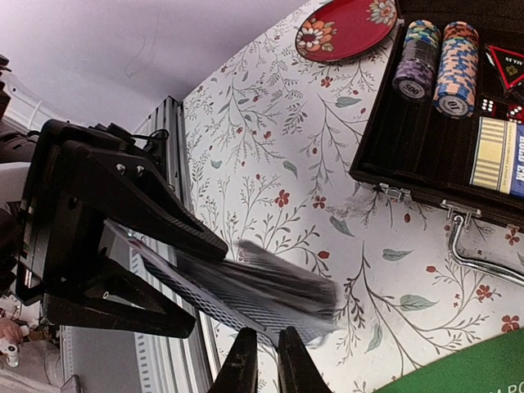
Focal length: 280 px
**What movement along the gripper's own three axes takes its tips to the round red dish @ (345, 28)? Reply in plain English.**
Your fingertips get to the round red dish if you move the hand 119 mm to the right, 159 mm up and 350 mm forward.

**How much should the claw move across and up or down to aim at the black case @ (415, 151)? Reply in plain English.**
Centering the claw on the black case means moving it 132 mm to the right and 28 mm up.

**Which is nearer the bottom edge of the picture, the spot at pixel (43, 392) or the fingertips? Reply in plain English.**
The spot at pixel (43, 392) is nearer the bottom of the picture than the fingertips.

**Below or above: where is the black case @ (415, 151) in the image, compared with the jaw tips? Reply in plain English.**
In the image, the black case @ (415, 151) is above the jaw tips.

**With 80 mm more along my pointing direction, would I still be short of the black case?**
Yes.

